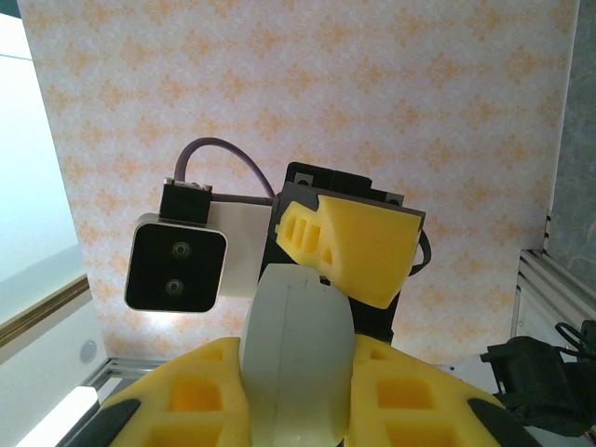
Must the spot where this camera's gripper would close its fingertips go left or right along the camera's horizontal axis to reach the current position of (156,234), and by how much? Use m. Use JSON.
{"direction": "left", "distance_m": 0.064}

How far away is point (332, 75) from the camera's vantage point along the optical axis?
2.091 feet

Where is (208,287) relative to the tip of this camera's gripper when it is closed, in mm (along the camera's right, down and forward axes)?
(-44, -4, 78)

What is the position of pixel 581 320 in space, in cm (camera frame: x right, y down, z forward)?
(37.7, 13.5, 48.5)

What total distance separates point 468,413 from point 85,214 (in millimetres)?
889

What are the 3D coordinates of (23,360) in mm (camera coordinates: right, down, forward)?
(-1357, 685, 1761)

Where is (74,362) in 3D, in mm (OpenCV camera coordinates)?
(-1325, 831, 2106)

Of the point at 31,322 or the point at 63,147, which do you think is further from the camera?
the point at 31,322

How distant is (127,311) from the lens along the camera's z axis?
0.851m

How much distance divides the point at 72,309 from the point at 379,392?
2.471 meters

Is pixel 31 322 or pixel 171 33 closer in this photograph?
pixel 171 33

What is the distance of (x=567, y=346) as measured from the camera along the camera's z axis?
0.518 m

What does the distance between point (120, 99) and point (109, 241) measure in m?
0.308

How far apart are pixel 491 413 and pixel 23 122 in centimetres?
237.8

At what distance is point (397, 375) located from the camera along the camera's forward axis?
0.071 meters

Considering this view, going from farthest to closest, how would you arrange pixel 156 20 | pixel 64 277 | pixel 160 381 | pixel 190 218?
pixel 64 277 > pixel 156 20 > pixel 190 218 > pixel 160 381

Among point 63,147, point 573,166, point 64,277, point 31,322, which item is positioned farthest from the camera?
point 64,277

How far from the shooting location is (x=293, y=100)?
65.8 cm

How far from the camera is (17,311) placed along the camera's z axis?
1765mm

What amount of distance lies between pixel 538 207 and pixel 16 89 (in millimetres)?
2273

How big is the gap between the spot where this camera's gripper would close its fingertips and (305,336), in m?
0.017

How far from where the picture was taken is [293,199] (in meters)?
0.141

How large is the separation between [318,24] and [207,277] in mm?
580

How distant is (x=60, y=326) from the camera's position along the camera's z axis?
2022 mm

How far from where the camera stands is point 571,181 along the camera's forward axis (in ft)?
1.670

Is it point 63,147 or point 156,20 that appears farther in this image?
point 63,147

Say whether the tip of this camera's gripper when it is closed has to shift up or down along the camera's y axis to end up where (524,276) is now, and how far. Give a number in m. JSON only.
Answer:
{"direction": "down", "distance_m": 0.067}
